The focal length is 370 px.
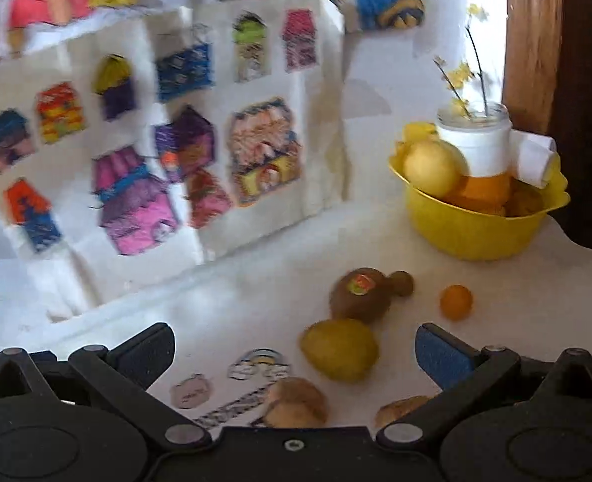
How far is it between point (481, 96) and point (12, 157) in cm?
47.7

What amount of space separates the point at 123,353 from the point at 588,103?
24.70 inches

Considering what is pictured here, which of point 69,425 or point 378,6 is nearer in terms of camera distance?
point 69,425

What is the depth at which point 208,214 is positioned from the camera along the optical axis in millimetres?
372

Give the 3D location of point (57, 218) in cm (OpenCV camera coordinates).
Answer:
(-22.4, -2.1, 29.8)

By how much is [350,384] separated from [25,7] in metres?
0.42

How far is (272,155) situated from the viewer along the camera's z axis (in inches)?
14.87

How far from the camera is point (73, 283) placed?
1.083 feet

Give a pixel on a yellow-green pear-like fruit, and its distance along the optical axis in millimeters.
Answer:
(340, 357), 285 millimeters

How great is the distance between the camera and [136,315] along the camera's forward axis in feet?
1.28

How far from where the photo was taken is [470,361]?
88mm

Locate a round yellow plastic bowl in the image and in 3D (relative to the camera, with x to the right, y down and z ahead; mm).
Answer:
[475, 227], at (176, -13, 336)

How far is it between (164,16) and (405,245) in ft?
1.15

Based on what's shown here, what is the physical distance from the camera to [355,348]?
286 mm

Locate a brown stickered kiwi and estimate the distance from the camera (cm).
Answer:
(360, 294), 33.0 cm

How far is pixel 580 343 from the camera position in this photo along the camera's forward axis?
286 millimetres

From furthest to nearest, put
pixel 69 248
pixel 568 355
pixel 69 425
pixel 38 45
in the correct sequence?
pixel 69 248, pixel 38 45, pixel 568 355, pixel 69 425

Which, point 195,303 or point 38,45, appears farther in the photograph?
point 195,303

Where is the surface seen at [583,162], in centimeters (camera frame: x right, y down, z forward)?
(49.4, -13.3, 49.0)

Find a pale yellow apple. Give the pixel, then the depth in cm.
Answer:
[430, 167], 32.8 cm

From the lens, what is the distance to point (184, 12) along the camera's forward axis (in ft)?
0.84
